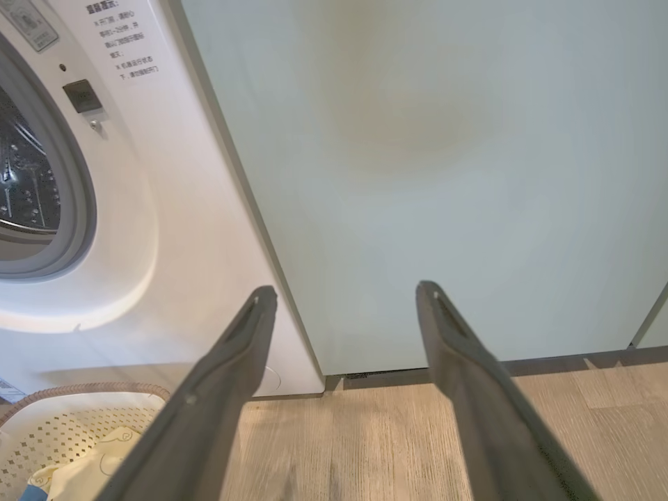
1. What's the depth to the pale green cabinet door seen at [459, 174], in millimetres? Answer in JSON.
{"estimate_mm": 273}
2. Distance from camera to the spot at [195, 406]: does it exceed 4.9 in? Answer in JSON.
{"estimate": false}
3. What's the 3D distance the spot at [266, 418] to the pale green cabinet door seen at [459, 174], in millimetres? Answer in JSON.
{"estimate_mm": 474}
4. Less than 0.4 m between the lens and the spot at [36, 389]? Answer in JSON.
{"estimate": false}
